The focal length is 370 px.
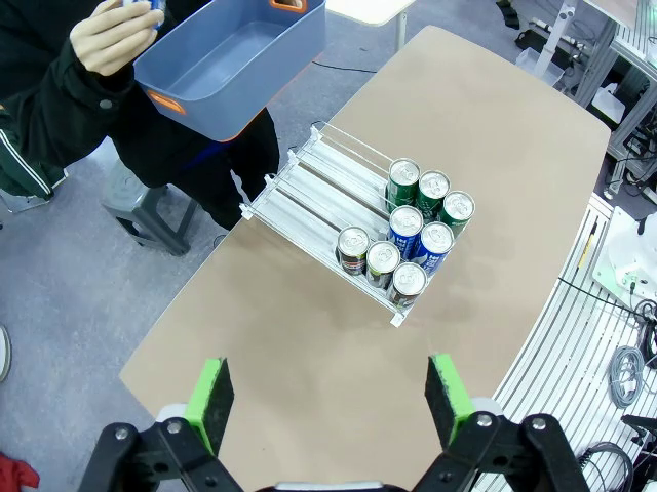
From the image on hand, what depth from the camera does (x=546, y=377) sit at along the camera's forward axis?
70.0cm

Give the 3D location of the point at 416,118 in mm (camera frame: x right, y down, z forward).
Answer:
(195, -293, 784)

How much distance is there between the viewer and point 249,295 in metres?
0.69

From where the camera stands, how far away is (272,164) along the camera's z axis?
3.930 ft

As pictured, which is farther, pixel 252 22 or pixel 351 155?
pixel 351 155

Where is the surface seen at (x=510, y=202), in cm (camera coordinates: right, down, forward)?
(37.7, -9.5, 70.4)

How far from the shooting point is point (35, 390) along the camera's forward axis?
1.47 metres

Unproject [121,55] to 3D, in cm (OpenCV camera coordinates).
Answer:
(-24.5, -22.7, 34.5)

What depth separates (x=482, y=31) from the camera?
209.4cm

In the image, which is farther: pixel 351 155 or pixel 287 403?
pixel 351 155

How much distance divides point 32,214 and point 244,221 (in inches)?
83.66

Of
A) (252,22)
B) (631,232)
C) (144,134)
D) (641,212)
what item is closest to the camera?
(252,22)

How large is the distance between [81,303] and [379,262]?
1.78 meters

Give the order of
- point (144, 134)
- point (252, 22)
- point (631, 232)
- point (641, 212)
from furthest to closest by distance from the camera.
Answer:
1. point (641, 212)
2. point (631, 232)
3. point (144, 134)
4. point (252, 22)

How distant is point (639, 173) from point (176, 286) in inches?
98.38

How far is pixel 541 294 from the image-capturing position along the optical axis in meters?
0.64

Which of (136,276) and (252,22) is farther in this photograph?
(136,276)

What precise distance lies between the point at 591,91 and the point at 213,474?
81.18 inches

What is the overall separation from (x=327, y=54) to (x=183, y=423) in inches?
92.15

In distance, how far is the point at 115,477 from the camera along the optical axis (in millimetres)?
68

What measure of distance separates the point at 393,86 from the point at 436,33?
0.26 metres

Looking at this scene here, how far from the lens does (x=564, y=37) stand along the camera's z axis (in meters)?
2.00

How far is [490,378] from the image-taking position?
23.53 inches
